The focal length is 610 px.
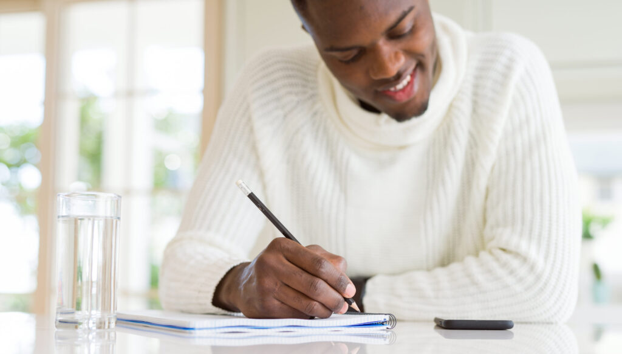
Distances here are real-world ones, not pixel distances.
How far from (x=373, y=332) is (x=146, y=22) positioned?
274cm

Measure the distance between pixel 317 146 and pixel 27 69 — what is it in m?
3.81

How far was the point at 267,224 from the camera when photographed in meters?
1.43

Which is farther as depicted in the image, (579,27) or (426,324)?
(579,27)

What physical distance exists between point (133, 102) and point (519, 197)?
7.88 ft

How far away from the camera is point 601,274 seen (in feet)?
7.50

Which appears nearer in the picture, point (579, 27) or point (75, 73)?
point (579, 27)

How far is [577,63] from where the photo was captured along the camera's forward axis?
2.25 metres

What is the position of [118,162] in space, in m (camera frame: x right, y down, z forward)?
(-0.99, -0.07, 3.14)

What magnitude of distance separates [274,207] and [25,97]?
3.91 m

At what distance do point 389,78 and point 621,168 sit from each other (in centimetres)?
173

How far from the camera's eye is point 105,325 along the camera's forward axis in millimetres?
751

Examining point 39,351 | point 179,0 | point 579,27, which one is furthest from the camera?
point 179,0

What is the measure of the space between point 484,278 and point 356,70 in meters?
0.47

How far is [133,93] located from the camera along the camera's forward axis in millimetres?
3125

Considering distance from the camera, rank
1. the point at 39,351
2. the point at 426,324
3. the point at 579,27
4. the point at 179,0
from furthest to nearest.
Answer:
the point at 179,0 > the point at 579,27 > the point at 426,324 > the point at 39,351

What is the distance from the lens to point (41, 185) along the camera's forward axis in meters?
3.05

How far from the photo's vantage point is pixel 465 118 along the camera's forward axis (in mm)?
1310

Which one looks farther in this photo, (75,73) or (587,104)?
(75,73)

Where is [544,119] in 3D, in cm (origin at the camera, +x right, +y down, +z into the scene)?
(47, -11, 122)

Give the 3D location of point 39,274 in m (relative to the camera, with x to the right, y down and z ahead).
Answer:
(-1.33, 0.47, 3.00)

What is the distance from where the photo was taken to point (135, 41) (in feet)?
10.3

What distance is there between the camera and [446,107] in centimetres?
133
